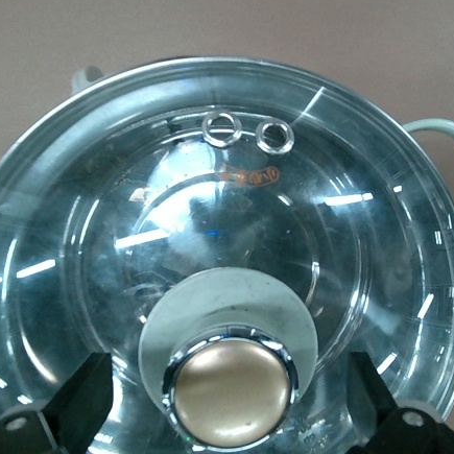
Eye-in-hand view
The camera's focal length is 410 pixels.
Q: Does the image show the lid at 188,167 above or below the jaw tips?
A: above
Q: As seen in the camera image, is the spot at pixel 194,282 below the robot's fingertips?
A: no
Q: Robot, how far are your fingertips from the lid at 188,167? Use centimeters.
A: approximately 8.6 cm
